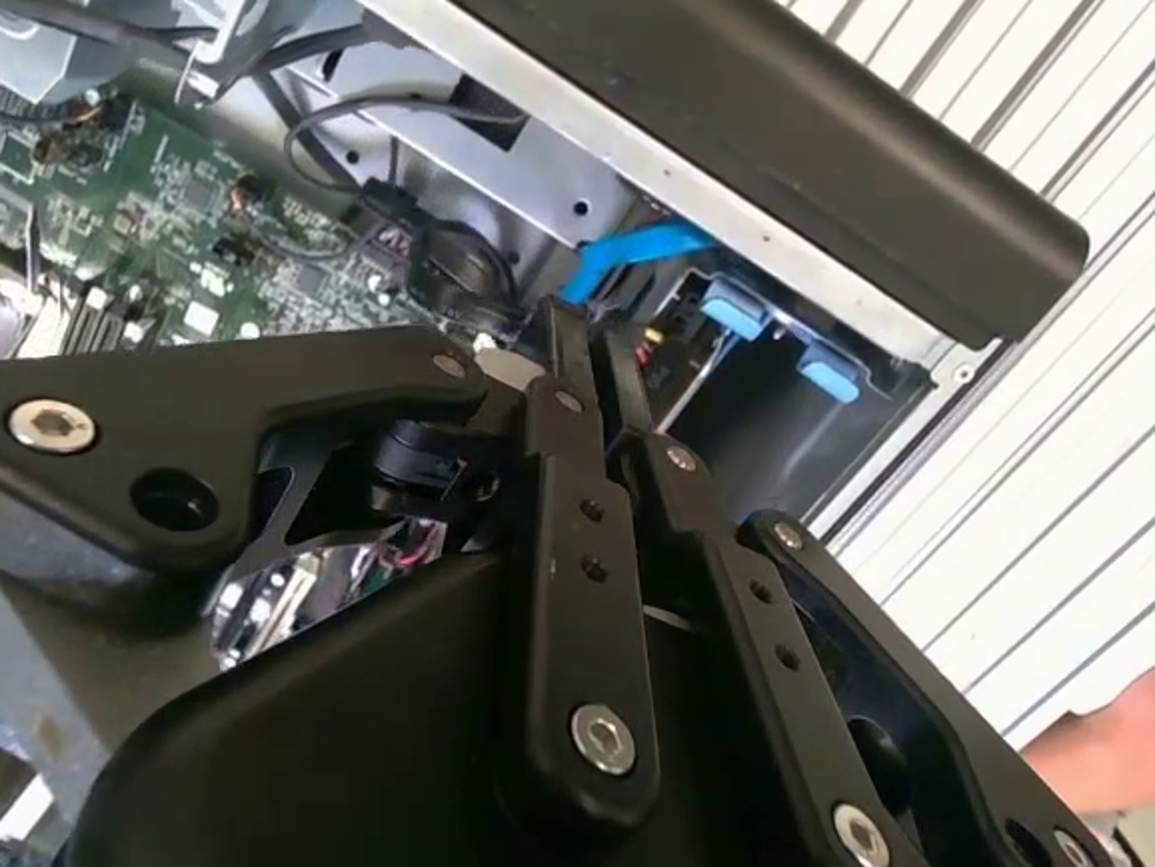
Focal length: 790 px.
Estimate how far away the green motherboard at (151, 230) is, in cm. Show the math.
True span ≈ 8.9 cm
Edge pixels: (102, 310), (207, 140)
Apparent span = sqrt((207 - 102)^2 + (310 - 140)^2) = 200 px
Depth = focal length * true span / apparent span = 790 * 8.9 / 200 = 35.2 cm
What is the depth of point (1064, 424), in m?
0.370
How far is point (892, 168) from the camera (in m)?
0.178
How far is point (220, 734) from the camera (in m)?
0.059
